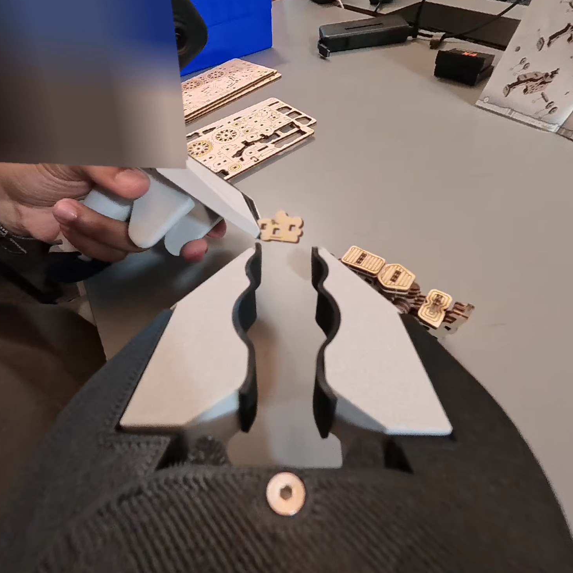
Depth reading at the bench @ <441, 225>? Roughly is fine. Spell it out.
Answer: twenty-five centimetres
Could you estimate how much farther the partly built wooden model @ <406, 286> is from the camera than pixel <346, 322>? Roughly is fine. Spell it out.
Answer: eight centimetres
Depth estimate for pixel <412, 157>, please. Roughly is fine. Spell it out.
Answer: thirty centimetres
Please report the distance between the lens and pixel <73, 318>. Roughly is fine. Spell it out.
Answer: twenty-five centimetres
Compute the depth of pixel <372, 59> in camera coordinates. Roughly is fine. Spell it out.
Answer: forty-four centimetres
Can you tell how far pixel <457, 210> is from the camera? Roughly is fine. Spell it out.
Answer: twenty-five centimetres
